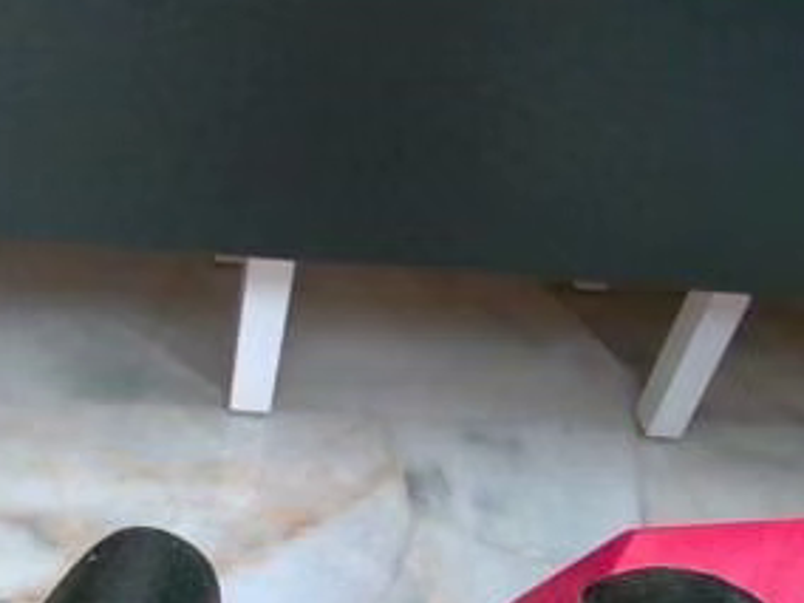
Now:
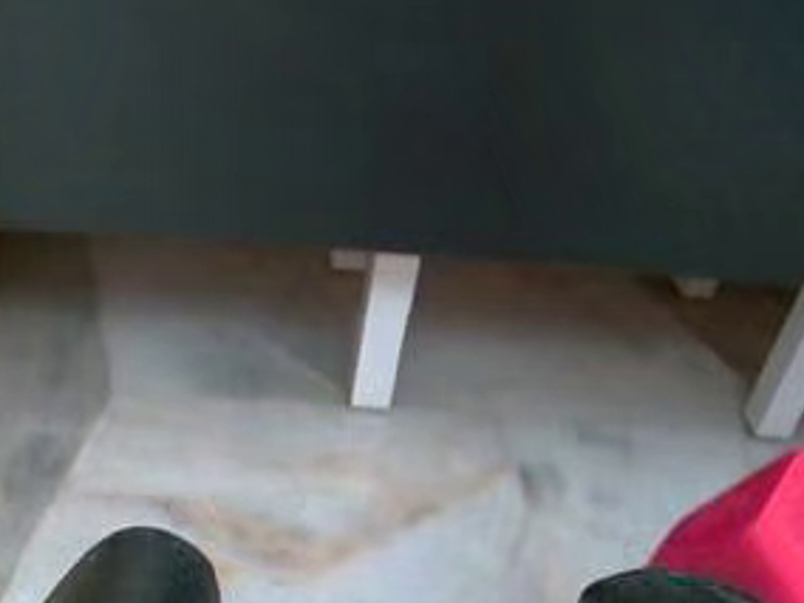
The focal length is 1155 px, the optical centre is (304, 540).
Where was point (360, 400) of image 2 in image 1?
[239, 404]
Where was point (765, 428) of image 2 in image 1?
[656, 428]
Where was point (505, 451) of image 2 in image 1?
[391, 456]
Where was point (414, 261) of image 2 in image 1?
[289, 262]
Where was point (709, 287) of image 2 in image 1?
[602, 285]
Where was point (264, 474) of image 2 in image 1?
[136, 485]
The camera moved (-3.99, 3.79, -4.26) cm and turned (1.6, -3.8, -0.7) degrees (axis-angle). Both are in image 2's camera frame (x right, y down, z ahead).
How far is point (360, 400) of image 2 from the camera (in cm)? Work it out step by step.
Same point in image 1: (239, 404)
Lens distortion: small
With the camera's turn undone = (239, 404) rotated by (-1.6, 3.8, 0.7) degrees = (317, 436)
Parallax in x = 317 - 360 = -43 px
Pixels from centre = 317 - 304 = 13 px
Depth = (focal length × move right - pixels from centre × move ahead) / parallax = (1155 × (-3.99) - 13 × (-4.26)) / (-43) = (-4608.45 - (-55.38)) / (-43) = -4553.07 / (-43) = 105.9 cm
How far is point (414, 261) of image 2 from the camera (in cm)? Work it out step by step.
Same point in image 1: (289, 262)
Lens distortion: small
With the camera's turn undone = (289, 262) rotated by (-1.6, 3.8, 0.7) degrees = (369, 296)
Parallax in x = 369 - 414 = -45 px
Pixels from centre = 369 - 304 = 65 px
Depth = (focal length × move right - pixels from centre × move ahead) / parallax = (1155 × (-3.99) - 65 × (-4.26)) / (-45) = (-4608.45 - (-276.9)) / (-45) = -4331.55 / (-45) = 96.3 cm
